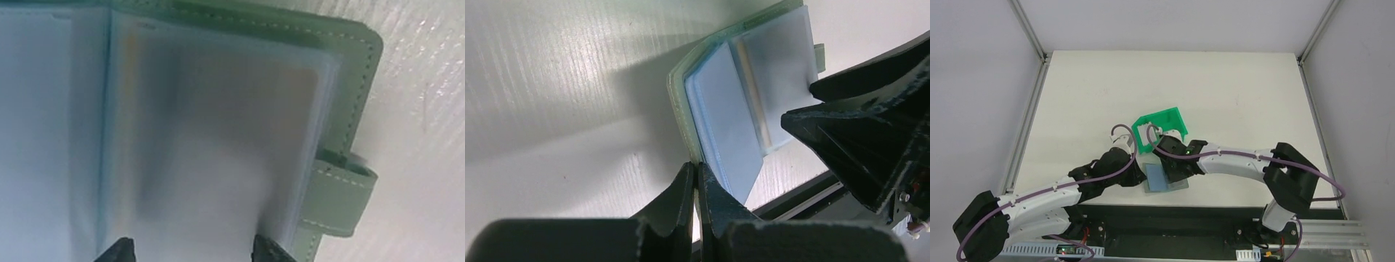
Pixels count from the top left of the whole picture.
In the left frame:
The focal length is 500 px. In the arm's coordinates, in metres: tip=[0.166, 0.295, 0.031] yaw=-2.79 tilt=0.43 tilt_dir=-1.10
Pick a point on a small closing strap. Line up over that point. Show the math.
Small closing strap: at (343, 200)
Where the gripper would land: (195, 232)
Gap right in the picture ≈ 0.046 m
Gap up in the picture ≈ 0.009 m
Picture right, in the arm's axes = (cos(yaw), sin(yaw)) = (cos(-2.79), sin(-2.79)) = (-0.939, -0.344)
Picture up, in the arm's axes = (-sin(yaw), cos(yaw)) = (0.344, -0.939)
Move = gap right × picture right + gap up × picture up = 0.046 × (-0.939, -0.344) + 0.009 × (0.344, -0.939) = (-0.040, -0.024) m
Goal = tip + move = (0.166, 0.295) + (-0.040, -0.024) = (0.126, 0.271) m
Length of the move = √((-0.040)² + (-0.024)²) = 0.047 m
Lined up before moving (within 0.02 m)? 0.047 ≥ 0.02, so no
